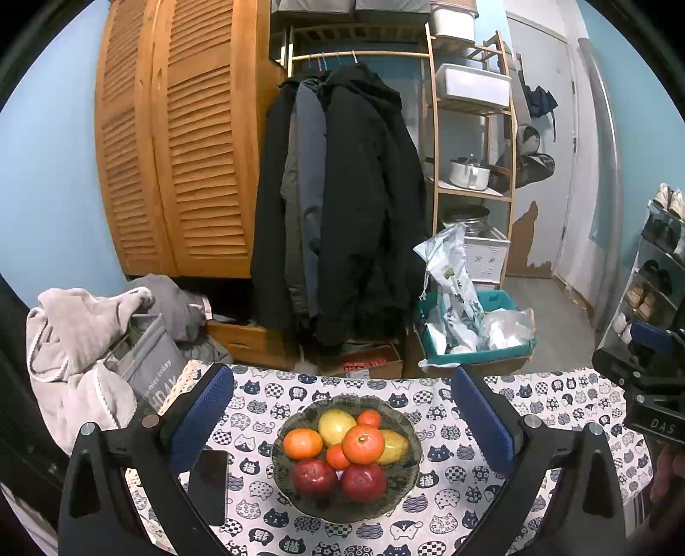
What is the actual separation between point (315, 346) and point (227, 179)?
0.682m

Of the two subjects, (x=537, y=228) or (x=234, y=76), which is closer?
(x=234, y=76)

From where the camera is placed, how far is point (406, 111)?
885 mm

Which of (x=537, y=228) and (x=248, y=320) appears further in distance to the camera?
(x=537, y=228)

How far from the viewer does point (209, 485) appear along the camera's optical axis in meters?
0.317

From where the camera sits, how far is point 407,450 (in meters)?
0.371

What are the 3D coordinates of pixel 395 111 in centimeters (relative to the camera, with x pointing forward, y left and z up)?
(63.9, -16.3, 52.5)

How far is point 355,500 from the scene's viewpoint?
0.300 meters

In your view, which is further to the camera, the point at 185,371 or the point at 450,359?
the point at 450,359

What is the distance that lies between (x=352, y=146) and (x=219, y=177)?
1.272ft

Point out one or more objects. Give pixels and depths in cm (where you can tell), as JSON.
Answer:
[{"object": "cat-print tablecloth", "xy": [463, 505]}, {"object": "bag", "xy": [153, 362], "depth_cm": 48.5}, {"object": "dark patterned bowl", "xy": [409, 479], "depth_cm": 34.1}, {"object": "black phone", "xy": [209, 486], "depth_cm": 31.6}]

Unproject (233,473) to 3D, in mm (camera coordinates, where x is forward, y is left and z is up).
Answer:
(358, 192, -332)

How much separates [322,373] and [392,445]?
23.31 inches

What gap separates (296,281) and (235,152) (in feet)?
1.311

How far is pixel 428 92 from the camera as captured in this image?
2.479 feet

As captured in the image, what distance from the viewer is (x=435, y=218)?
31.22 inches

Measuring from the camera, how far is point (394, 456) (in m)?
0.348

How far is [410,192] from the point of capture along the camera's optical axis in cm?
64.5
